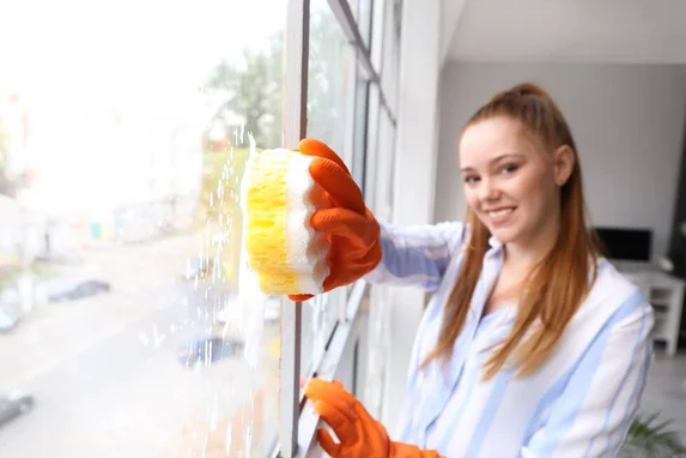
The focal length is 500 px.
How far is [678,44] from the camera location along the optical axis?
9.71ft

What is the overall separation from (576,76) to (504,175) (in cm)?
375

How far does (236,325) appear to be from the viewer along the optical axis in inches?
15.8

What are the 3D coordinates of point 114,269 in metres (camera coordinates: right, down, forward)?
(-0.10, 0.02, 0.22)

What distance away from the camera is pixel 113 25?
0.21 meters

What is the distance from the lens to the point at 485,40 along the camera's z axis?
3.45 metres

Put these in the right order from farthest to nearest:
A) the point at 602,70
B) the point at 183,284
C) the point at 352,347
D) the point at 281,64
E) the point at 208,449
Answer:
the point at 602,70
the point at 352,347
the point at 281,64
the point at 208,449
the point at 183,284

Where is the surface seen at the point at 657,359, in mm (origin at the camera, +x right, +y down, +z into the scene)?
(2279, 941, 3675)

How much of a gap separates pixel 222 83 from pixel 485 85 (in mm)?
4020

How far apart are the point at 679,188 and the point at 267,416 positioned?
4.34m

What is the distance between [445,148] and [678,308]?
2.09m

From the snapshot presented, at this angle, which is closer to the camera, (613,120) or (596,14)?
(596,14)

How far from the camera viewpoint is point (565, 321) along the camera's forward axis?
754 millimetres

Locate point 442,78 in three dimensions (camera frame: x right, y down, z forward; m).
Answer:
(0.79, -1.19, 4.01)

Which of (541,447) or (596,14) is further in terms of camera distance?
(596,14)

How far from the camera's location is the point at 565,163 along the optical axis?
82 cm

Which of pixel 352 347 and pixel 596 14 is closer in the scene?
pixel 352 347

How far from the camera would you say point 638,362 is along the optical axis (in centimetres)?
70

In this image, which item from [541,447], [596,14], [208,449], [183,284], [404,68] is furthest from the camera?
[596,14]

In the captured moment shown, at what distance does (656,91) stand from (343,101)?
387 centimetres

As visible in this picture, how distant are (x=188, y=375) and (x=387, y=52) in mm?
1653

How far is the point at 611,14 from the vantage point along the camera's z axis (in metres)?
2.58

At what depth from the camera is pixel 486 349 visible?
32.0 inches
